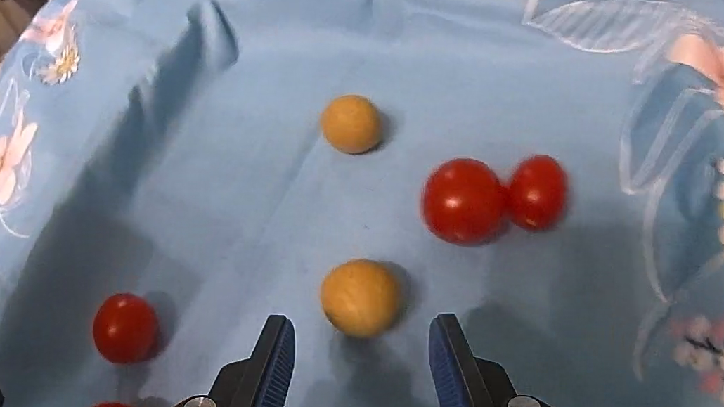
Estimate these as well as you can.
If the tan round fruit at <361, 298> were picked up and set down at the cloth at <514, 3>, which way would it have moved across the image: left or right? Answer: right
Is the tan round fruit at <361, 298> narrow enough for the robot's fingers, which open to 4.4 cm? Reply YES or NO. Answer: YES
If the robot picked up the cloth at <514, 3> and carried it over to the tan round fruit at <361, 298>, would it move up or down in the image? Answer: down
